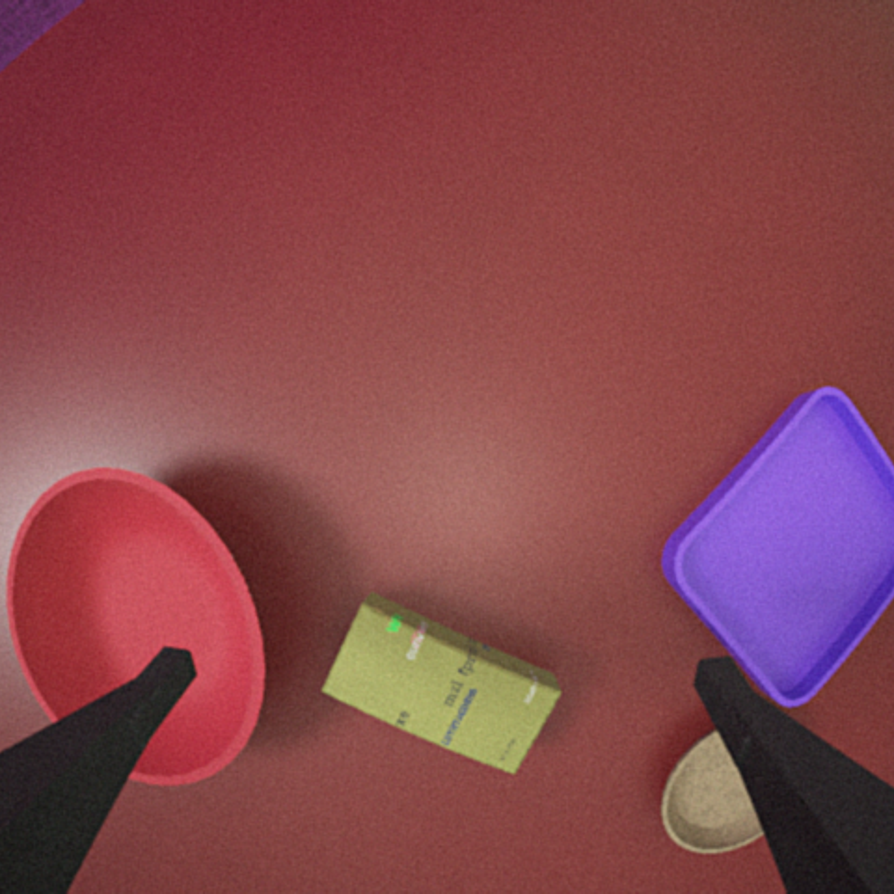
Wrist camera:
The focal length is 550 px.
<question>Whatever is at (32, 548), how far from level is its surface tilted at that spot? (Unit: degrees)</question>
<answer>64</answer>
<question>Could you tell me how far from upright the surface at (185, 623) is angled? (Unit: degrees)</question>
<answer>90</answer>
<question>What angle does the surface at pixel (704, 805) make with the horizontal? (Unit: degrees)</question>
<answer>0</answer>
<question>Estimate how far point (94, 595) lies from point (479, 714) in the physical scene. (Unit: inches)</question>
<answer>5</answer>
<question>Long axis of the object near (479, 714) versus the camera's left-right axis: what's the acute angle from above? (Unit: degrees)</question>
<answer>26</answer>
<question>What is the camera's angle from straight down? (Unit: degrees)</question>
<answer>4</answer>
